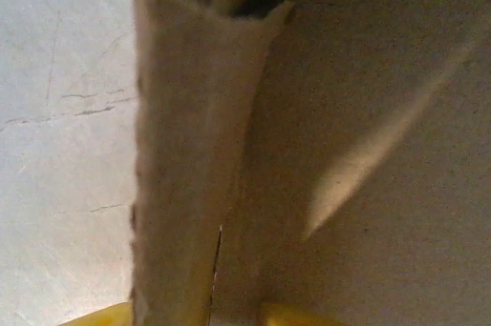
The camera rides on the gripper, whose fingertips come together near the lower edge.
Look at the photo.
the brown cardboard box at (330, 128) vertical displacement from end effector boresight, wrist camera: Up 3.9 cm
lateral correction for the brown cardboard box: Right 3.7 cm
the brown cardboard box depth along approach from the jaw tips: 3.5 cm
